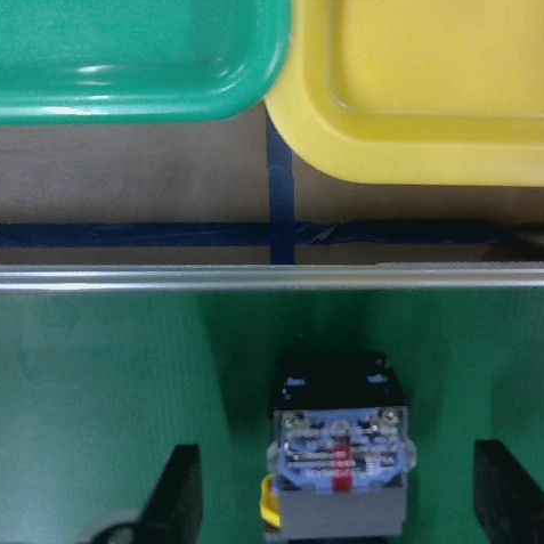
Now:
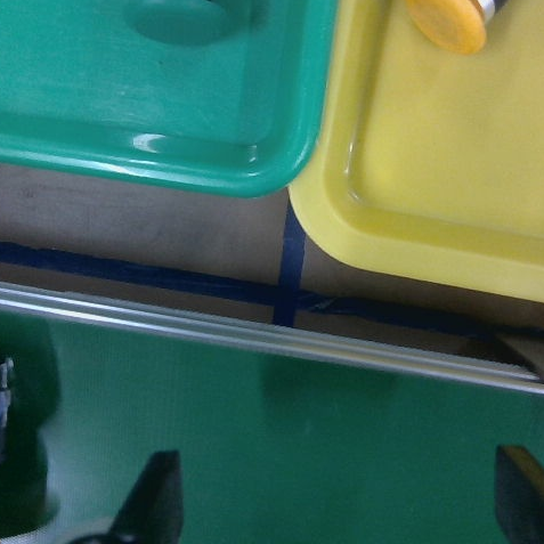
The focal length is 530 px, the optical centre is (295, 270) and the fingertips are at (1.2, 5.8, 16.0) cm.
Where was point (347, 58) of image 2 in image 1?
out of view
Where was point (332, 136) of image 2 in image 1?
[306, 30]
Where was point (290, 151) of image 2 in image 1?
[261, 53]
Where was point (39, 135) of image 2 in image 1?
out of view
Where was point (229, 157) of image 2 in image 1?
[192, 77]
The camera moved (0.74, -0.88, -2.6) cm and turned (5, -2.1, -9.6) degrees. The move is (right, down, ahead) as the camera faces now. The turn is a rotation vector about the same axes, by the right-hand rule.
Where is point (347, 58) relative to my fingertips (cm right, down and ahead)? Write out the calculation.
Match in image 1: out of view, so can't triangulate
Depth ≈ 20.2 cm
Right of the camera = (x − centre x) × depth ÷ focal length = (347 − 295) × 20.2 ÷ 530 = 2.0 cm
Down from the camera = (y − centre y) × depth ÷ focal length = (58 − 270) × 20.2 ÷ 530 = -8.1 cm
Offset = (right, down, depth) − fingertips = (2.0, -8.1, 20.2) − (1.2, 5.8, 16.0) = (0.8, -13.9, 4.2) cm
If I closed now, would that point be between the fingertips? no
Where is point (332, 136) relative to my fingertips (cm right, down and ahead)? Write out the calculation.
Match in image 1: (306, 30)
Lens distortion: small
Without the rotation = (306, 30) rotated by (-5, 2.1, 9.6) degrees = (360, 90)
Shift in y = 90 − 136 = -46 px
Pixels from centre = 90 − 270 = -180 px
Depth = (focal length × move down − pixels from centre × move ahead) ÷ shift = (530 × (-0.88) − (-180) × (-2.6)) ÷ (-46) = (-466.4 − 468) ÷ (-46) = -934.4 ÷ (-46) = 20.3 cm
Right of the camera = (x − centre x) × depth ÷ focal length = (332 − 295) × 20.3 ÷ 530 = 1.4 cm
Down from the camera = (y − centre y) × depth ÷ focal length = (136 − 270) × 20.3 ÷ 530 = -5.1 cm
Offset = (right, down, depth) − fingertips = (1.4, -5.1, 20.3) − (1.2, 5.8, 16.0) = (0.2, -10.9, 4.3) cm
If I closed now, would that point be between the fingertips? no
